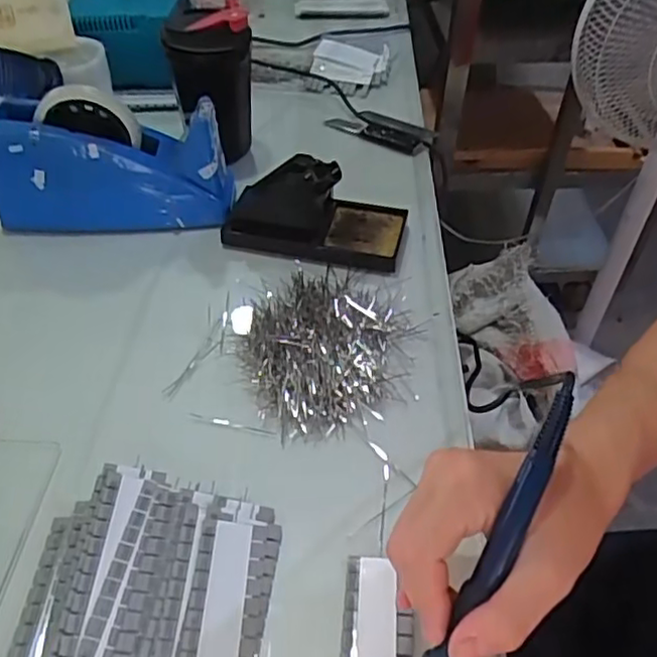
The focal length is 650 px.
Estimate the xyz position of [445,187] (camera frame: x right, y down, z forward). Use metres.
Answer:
(0.254, -0.304, 1.409)

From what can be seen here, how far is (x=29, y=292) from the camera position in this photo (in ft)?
1.855

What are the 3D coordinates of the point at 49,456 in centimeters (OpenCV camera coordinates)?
(-18.7, 8.6, 44.0)

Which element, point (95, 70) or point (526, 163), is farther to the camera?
point (526, 163)

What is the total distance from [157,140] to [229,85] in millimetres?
101

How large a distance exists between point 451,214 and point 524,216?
194 mm

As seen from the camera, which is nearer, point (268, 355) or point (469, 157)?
point (268, 355)

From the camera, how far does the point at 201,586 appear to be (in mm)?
371

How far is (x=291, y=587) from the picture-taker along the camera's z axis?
38.3cm

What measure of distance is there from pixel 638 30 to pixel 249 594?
0.738 m

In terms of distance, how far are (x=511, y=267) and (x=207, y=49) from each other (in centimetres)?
68.5

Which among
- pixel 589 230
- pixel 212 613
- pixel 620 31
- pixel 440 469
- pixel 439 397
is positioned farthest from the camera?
pixel 589 230

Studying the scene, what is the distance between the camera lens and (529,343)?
3.329 ft

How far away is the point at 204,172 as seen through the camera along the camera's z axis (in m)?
0.588

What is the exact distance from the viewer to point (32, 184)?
568mm

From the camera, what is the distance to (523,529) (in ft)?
0.962

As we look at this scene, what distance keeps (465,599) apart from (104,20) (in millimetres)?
717

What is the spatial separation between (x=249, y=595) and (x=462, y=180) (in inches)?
47.03

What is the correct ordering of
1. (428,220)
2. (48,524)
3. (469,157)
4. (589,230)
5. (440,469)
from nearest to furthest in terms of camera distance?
(440,469) → (48,524) → (428,220) → (469,157) → (589,230)

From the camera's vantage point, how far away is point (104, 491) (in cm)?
39.9

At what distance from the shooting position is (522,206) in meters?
1.493

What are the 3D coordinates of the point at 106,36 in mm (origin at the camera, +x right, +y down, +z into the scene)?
(-256, -337, 742)

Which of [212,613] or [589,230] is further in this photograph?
[589,230]
